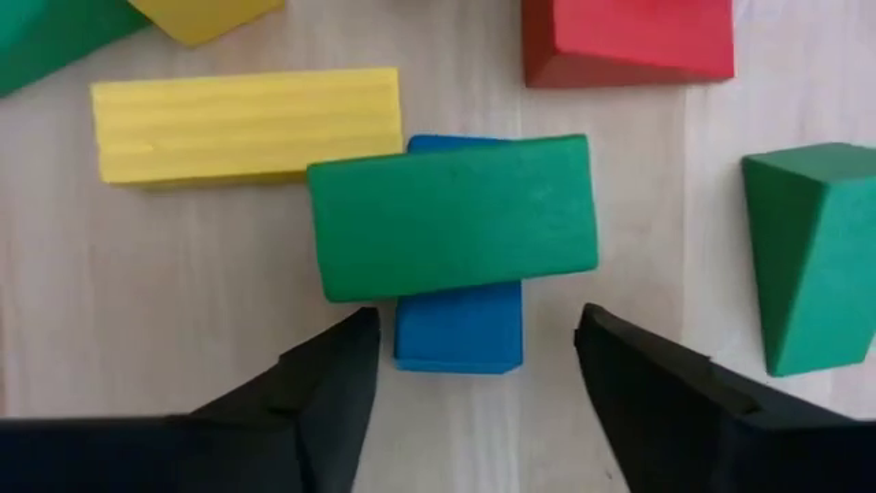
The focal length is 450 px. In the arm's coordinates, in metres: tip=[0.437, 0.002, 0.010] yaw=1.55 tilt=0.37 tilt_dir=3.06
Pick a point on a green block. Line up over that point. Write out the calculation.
Green block: pixel (452, 217)
Spot straight below the gripper: (485, 323)
Gap right in the picture ~ -0.010 m
Gap up in the picture ~ 0.025 m
Picture right, in the arm's axes = (cos(yaw), sin(yaw)) = (cos(1.55), sin(1.55)) = (0.021, 1.000)
Picture up, in the arm's axes = (-sin(yaw), cos(yaw)) = (-1.000, 0.021)
Move = gap right * picture right + gap up * picture up = -0.010 * (0.021, 1.000) + 0.025 * (-1.000, 0.021) = (-0.025, -0.009) m
New position = tip + move = (0.437, 0.002) + (-0.025, -0.009) = (0.412, -0.007) m
Distance to move = sqrt((-0.025)**2 + (-0.009)**2) = 0.027 m
Already lined up (within 0.02 m)? 0.027 >= 0.02, so no
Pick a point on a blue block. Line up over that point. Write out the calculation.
Blue block: pixel (460, 326)
Spot straight below the gripper: (485, 323)
Gap right in the picture ~ -0.007 m
Gap up in the picture ~ 0.000 m
Picture right, in the arm's axes = (cos(yaw), sin(yaw)) = (cos(1.55), sin(1.55)) = (0.021, 1.000)
Picture up, in the arm's axes = (-sin(yaw), cos(yaw)) = (-1.000, 0.021)
Move = gap right * picture right + gap up * picture up = -0.007 * (0.021, 1.000) + 0.000 * (-1.000, 0.021) = (0.000, -0.007) m
New position = tip + move = (0.437, 0.002) + (0.000, -0.007) = (0.437, -0.005) m
Distance to move = sqrt(0.000**2 + (-0.007)**2) = 0.007 m
Already lined up (within 0.02 m)? 0.007 < 0.02, so yes
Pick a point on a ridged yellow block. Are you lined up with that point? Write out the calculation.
Ridged yellow block: pixel (247, 123)
Spot straight below the gripper: (485, 323)
Gap right in the picture ~ -0.057 m
Gap up in the picture ~ 0.047 m
Picture right, in the arm's axes = (cos(yaw), sin(yaw)) = (cos(1.55), sin(1.55)) = (0.021, 1.000)
Picture up, in the arm's axes = (-sin(yaw), cos(yaw)) = (-1.000, 0.021)
Move = gap right * picture right + gap up * picture up = -0.057 * (0.021, 1.000) + 0.047 * (-1.000, 0.021) = (-0.048, -0.056) m
New position = tip + move = (0.437, 0.002) + (-0.048, -0.056) = (0.389, -0.054) m
Distance to move = sqrt((-0.048)**2 + (-0.056)**2) = 0.074 m
Lined up (within 0.02 m)? 0.074 >= 0.02, so no
